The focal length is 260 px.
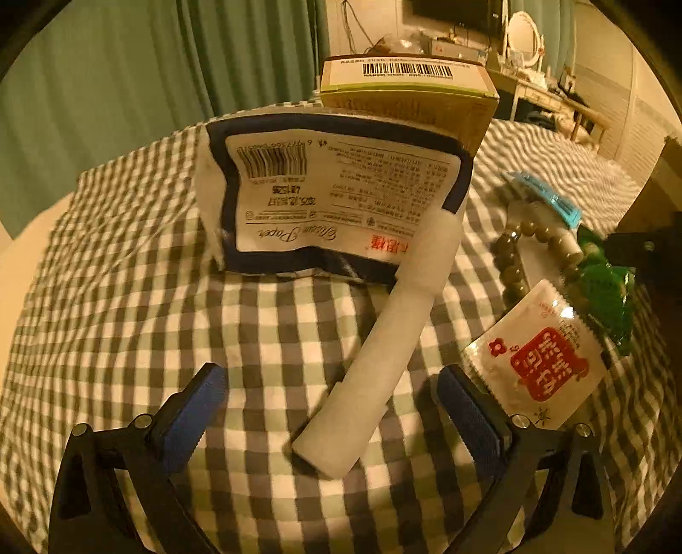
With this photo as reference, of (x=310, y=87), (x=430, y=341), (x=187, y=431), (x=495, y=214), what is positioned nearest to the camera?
(x=187, y=431)

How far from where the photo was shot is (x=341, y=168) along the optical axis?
108 millimetres

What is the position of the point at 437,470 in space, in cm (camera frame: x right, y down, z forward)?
(4.3, 7.2, 8.1)

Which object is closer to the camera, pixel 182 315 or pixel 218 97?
pixel 182 315

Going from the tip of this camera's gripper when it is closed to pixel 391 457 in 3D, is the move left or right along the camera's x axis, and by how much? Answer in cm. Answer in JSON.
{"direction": "right", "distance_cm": 2.4}

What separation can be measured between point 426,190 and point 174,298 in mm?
145

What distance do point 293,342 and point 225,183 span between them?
0.084 meters

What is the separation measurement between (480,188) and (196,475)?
260 mm

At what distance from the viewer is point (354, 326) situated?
0.122 meters

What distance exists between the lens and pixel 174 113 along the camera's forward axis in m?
1.055

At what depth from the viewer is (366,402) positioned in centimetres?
9.4

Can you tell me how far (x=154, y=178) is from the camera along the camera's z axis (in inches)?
8.57

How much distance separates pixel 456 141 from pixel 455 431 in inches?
4.90

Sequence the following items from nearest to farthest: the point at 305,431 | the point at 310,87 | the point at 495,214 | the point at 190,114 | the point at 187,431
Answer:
the point at 187,431, the point at 305,431, the point at 495,214, the point at 190,114, the point at 310,87

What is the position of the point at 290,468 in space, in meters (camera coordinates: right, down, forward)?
(-0.016, 0.070, 0.086)

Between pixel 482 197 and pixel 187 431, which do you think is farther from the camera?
pixel 482 197

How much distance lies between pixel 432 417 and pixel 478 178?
0.193 meters

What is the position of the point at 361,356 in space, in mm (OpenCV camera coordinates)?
(12, 27, 106)

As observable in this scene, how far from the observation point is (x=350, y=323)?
12.3 cm

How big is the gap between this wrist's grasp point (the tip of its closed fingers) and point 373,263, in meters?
0.054

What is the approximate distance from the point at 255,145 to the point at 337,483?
0.145 metres

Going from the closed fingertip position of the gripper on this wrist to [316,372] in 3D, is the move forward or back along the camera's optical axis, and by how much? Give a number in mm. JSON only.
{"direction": "back", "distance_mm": 21}

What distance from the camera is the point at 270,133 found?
0.315ft

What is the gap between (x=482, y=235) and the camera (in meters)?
0.149

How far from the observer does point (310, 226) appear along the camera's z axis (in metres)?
0.128

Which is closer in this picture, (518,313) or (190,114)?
(518,313)

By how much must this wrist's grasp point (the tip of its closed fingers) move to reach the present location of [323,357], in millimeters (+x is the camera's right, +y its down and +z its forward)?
(-3, -6, -17)
